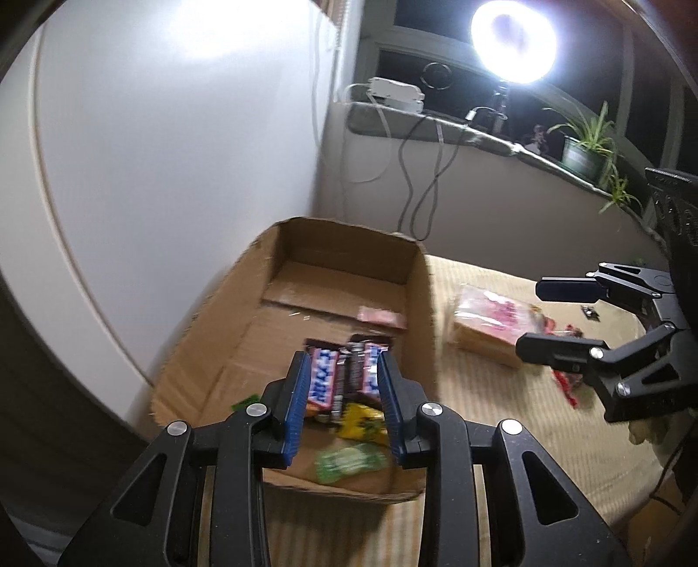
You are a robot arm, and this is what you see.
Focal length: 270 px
In the real scene, the spot at (247, 279) and the spot at (564, 365) are separated by 255 millimeters, point to point.
Comparing the spot at (401, 90) and the spot at (381, 343), the more distant object is the spot at (401, 90).
For the spot at (444, 77) versus the spot at (203, 145), closer to the camera is the spot at (203, 145).
Relative to the camera, the spot at (247, 279) sits at a depth of 244 millimeters.
The spot at (234, 202) has a depth from the camera of 262 millimeters.
The distance from the camera to the spot at (564, 365) is 97 millimeters.
